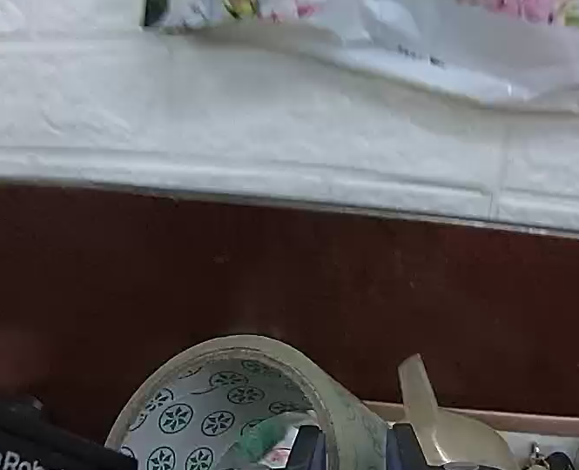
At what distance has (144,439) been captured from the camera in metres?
0.176

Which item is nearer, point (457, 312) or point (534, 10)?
point (534, 10)

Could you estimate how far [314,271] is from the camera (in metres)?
0.395

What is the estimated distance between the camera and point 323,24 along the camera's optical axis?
1.098 ft

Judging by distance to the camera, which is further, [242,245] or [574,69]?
[242,245]

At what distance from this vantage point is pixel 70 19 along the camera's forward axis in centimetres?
38.5

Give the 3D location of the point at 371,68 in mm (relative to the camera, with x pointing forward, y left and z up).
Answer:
(362, -45, 96)

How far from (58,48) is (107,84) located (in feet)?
0.140

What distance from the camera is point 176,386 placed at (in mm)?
178

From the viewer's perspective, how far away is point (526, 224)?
0.374 m

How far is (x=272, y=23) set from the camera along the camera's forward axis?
1.087 ft

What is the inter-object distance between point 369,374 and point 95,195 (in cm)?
21.0

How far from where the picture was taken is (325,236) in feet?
1.267

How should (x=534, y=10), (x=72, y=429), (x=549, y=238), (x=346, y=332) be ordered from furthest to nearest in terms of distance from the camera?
1. (x=72, y=429)
2. (x=346, y=332)
3. (x=549, y=238)
4. (x=534, y=10)

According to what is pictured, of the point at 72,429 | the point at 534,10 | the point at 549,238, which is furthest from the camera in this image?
the point at 72,429

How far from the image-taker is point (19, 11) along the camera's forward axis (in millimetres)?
385

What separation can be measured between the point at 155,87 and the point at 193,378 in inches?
10.16

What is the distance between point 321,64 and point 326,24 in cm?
4.4

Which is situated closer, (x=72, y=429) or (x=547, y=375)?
(x=547, y=375)

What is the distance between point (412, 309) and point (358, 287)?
36 millimetres

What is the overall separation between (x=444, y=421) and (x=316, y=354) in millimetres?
129

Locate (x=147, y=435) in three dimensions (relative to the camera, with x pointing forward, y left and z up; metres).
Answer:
(0.177, 0.041, -0.056)

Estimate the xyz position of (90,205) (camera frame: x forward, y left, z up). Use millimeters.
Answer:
(402, 127, 20)
